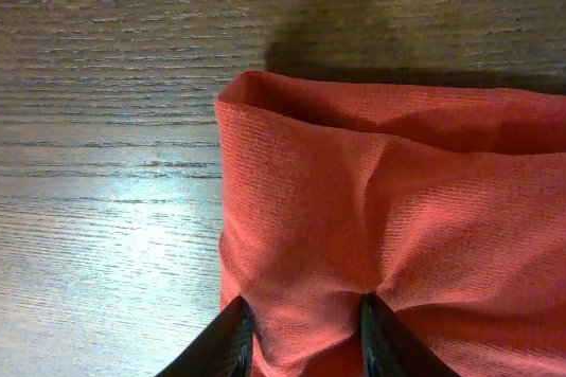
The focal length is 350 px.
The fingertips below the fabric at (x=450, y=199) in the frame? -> yes
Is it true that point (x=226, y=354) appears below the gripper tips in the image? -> yes
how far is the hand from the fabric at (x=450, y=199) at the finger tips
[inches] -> 1.9 inches
